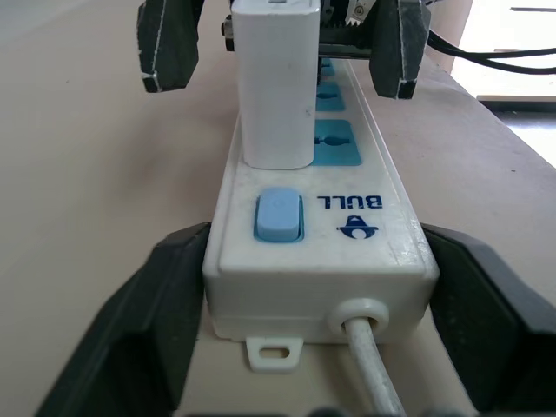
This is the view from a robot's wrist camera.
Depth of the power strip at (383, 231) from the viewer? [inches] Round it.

approximately 4in

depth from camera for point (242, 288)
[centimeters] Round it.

approximately 9cm

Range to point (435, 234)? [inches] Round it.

approximately 4in

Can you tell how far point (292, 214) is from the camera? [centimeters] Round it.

approximately 9cm

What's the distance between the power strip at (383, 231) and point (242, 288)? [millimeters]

approximately 41mm

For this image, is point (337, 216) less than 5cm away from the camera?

no

